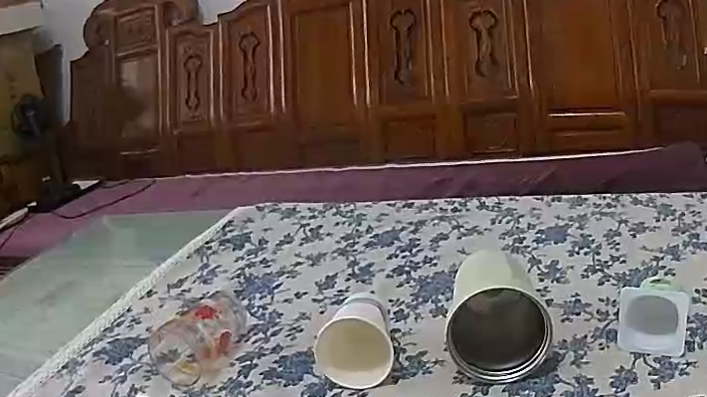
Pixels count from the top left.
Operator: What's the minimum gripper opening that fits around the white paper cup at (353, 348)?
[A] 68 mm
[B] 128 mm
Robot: [A] 68 mm
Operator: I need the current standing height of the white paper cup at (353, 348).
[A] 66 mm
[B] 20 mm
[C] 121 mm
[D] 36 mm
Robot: [A] 66 mm
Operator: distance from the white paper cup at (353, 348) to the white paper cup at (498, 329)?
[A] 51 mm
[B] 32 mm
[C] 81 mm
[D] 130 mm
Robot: [D] 130 mm
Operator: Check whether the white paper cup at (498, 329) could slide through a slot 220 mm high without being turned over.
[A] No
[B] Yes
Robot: [B] Yes
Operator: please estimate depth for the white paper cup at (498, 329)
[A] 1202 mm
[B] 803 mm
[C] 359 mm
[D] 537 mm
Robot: [D] 537 mm
